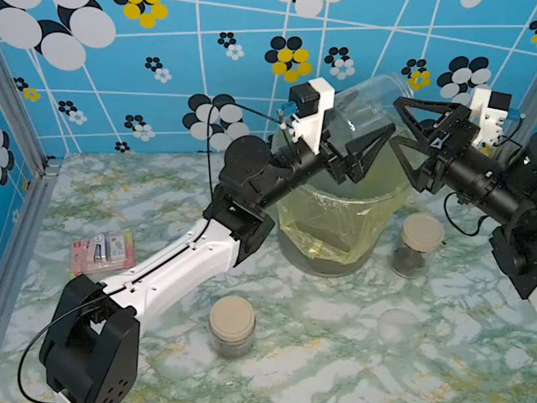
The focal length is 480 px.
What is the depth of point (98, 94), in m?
1.120
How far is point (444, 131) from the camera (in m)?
0.564
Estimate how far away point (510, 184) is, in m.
0.543
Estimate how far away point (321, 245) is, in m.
0.891
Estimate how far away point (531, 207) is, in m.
0.528
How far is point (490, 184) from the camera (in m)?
0.583
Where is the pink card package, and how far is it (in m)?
(104, 252), 1.030 m
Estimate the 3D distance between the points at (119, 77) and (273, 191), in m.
0.607
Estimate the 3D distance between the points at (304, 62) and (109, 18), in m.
0.419
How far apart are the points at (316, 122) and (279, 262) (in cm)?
50.8
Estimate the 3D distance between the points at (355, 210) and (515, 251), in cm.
28.8
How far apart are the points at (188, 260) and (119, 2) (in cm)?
62.8
